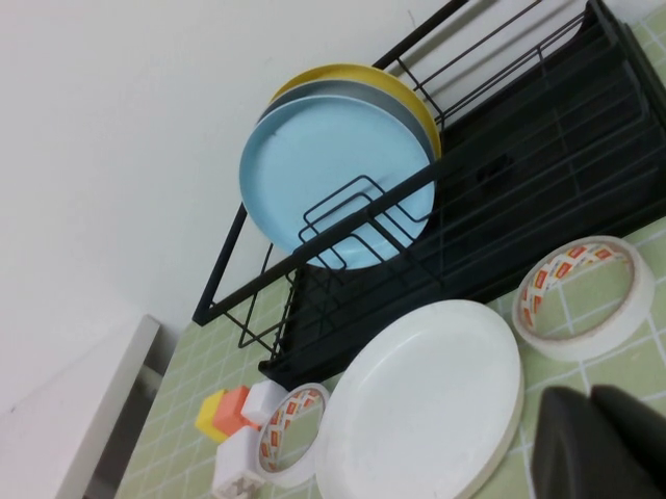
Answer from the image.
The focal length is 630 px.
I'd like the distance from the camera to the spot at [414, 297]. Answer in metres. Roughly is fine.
It's about 0.52m away.
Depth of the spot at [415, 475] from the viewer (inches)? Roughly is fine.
I'd estimate 17in.
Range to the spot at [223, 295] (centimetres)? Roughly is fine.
Roughly 82cm.
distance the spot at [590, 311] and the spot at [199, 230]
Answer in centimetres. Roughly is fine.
That's roughly 60cm.
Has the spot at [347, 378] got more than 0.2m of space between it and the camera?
yep
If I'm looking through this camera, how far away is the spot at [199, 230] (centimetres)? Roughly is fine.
The depth is 89cm.
